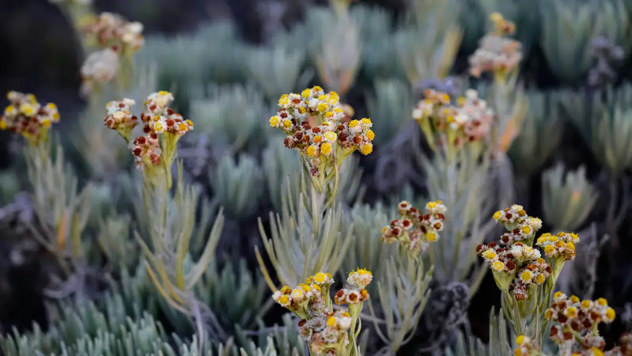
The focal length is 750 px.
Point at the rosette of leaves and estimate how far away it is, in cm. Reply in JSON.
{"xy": [304, 237], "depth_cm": 33.9}
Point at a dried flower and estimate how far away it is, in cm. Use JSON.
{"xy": [321, 130], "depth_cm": 30.9}
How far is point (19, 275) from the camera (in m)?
0.508
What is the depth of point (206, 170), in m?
0.478
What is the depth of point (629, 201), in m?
0.451
